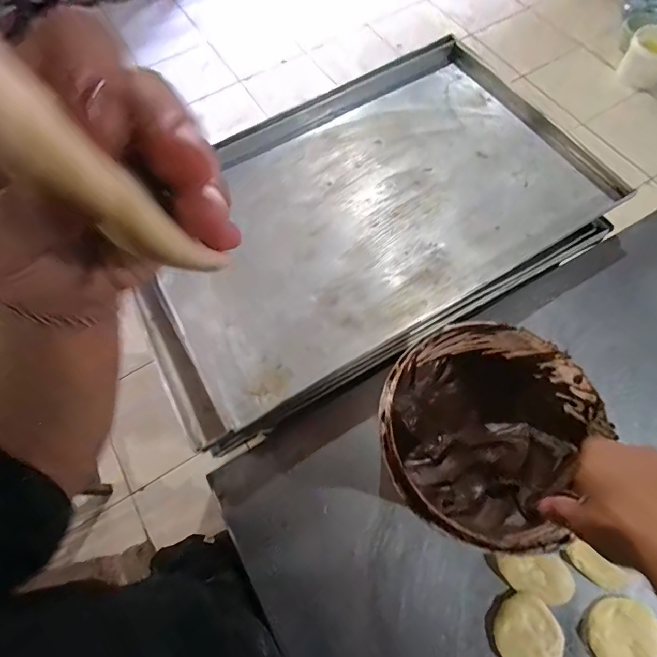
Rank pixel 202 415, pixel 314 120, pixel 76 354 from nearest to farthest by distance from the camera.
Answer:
pixel 76 354, pixel 202 415, pixel 314 120

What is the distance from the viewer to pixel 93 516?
133.0 centimetres

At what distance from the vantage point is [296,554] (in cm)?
50.5

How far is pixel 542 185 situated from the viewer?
2.171ft

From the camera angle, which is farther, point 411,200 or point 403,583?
point 411,200

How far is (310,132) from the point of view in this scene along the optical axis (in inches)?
28.97

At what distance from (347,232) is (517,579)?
0.52 m

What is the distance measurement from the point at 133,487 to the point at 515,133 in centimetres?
149.0

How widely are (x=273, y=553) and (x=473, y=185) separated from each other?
622mm

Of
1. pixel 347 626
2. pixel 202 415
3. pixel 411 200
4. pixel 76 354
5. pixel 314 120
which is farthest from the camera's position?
pixel 314 120

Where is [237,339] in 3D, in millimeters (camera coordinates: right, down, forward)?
(-128, 15, 573)

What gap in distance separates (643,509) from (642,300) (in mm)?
499

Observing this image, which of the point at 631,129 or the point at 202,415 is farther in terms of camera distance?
the point at 631,129

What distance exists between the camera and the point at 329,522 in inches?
20.47

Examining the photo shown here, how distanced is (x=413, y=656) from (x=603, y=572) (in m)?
0.24

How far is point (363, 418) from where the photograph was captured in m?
0.56

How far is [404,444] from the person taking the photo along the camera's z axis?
0.50 m

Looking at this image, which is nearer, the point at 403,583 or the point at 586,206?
the point at 403,583

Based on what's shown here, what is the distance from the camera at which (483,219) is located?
25.28 inches

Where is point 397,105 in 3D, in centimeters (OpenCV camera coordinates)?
(12.5, -40.5, 73.7)

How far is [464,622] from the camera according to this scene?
48.2cm

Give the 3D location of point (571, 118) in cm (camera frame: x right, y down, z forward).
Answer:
(104.9, -90.6, 175.2)

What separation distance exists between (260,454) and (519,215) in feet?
1.76
